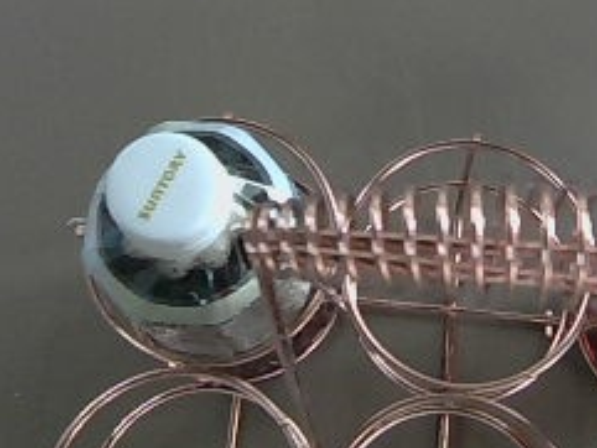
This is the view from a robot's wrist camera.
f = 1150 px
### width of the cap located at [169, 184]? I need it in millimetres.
Approx. 33mm

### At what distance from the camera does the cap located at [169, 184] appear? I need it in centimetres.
Approx. 29.5cm

